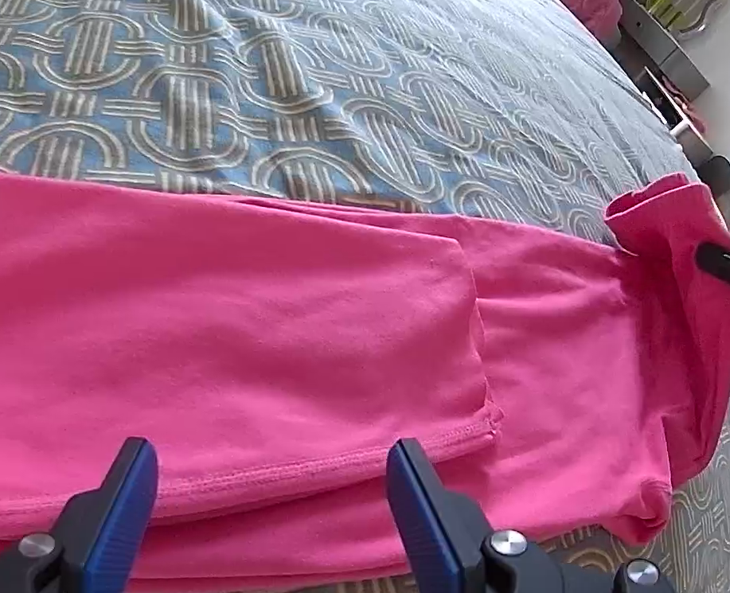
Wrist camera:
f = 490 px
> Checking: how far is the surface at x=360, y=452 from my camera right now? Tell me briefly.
The depth is 16.7 cm.
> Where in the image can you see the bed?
x=212, y=64
